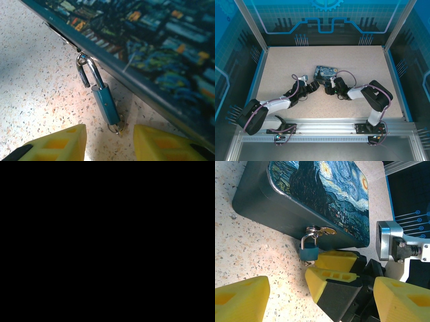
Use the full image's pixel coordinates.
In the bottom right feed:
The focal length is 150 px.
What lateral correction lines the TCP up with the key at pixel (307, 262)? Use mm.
left 18mm
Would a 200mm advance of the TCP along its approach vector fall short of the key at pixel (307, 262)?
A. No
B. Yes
A
